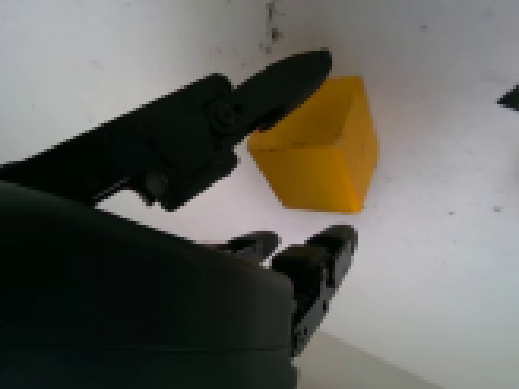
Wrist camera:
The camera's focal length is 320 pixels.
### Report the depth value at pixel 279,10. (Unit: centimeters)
About 15.1 centimetres

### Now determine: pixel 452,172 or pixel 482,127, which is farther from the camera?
Pixel 452,172

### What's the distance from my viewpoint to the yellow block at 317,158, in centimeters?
About 14.2 centimetres

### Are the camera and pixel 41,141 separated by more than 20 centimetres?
Yep

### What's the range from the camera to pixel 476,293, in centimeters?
About 26.0 centimetres

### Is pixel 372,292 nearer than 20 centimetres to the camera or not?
Nope

